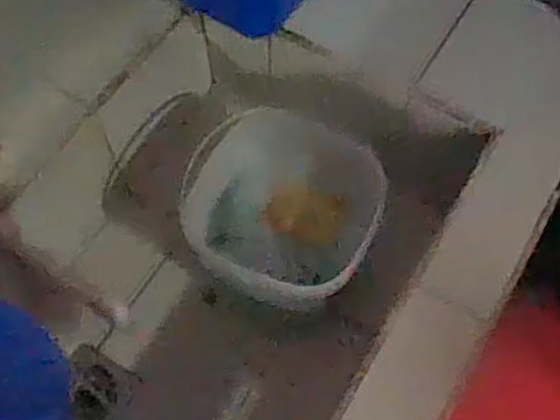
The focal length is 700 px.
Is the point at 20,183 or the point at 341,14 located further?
the point at 341,14

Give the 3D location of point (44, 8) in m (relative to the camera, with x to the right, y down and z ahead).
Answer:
(-0.258, -0.221, 0.760)

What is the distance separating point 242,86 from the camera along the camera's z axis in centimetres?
99.6

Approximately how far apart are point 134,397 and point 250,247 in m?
0.234

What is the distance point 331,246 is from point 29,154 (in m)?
0.371

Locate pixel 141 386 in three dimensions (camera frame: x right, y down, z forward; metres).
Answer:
(-0.171, 0.218, 0.864)

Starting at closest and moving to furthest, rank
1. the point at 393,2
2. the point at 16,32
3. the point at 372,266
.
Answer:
the point at 16,32 < the point at 372,266 < the point at 393,2

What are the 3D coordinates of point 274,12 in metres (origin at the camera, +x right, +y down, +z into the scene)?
(-0.007, -0.256, 0.912)

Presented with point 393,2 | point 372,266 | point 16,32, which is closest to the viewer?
point 16,32

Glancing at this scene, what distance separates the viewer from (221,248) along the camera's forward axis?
0.884 m

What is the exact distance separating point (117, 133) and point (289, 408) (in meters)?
0.417

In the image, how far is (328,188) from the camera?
861 millimetres

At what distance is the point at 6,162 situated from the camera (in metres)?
0.774

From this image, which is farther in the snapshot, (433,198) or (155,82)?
(155,82)

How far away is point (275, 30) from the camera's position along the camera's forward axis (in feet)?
2.989

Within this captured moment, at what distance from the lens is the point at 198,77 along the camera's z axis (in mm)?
985

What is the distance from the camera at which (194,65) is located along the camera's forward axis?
0.972m

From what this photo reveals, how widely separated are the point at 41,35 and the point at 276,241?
365 millimetres

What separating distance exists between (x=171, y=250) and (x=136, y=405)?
8.64 inches

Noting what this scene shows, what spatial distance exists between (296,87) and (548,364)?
50.1 centimetres

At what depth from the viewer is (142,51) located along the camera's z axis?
0.863 metres

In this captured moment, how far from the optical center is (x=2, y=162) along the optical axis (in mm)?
770

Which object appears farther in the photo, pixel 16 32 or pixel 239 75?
pixel 239 75
